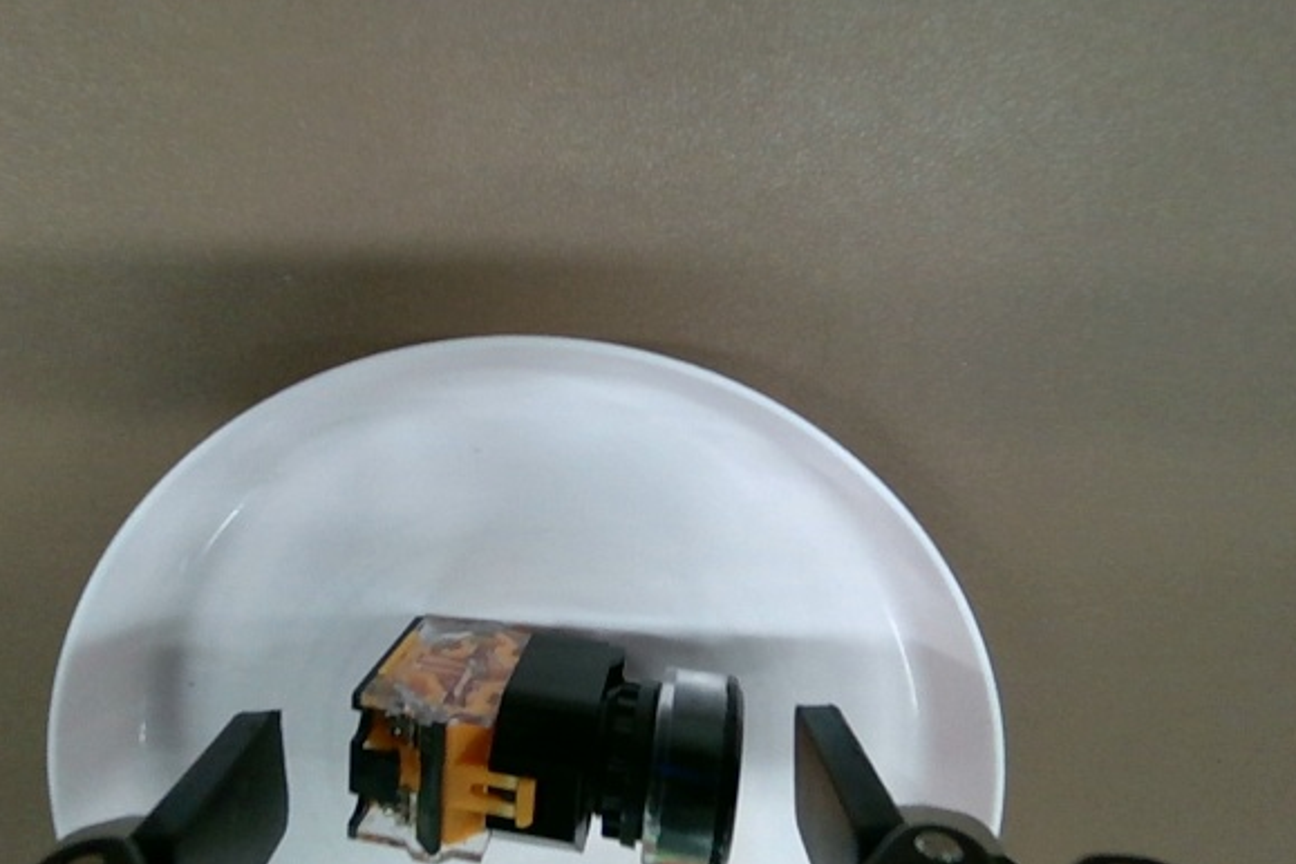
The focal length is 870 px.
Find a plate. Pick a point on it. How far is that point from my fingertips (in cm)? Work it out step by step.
Where the fingertips would meet: pixel (538, 724), depth ≈ 16.4 cm
Plate: pixel (614, 493), depth ≈ 17.0 cm
Forward = object depth - fingertip depth = 17.0 - 16.4 = 0.6 cm
Right of the fingertips ≈ 1.4 cm
Down from the fingertips ≈ -4.3 cm
Straight-line distance = sqrt(forward^2 + right^2 + down^2) = sqrt(0.6^2 + 1.4^2 + (-4.3)^2) = 4.6 cm
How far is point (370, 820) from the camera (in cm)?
14.7
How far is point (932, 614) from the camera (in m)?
0.165
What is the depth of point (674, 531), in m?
0.171
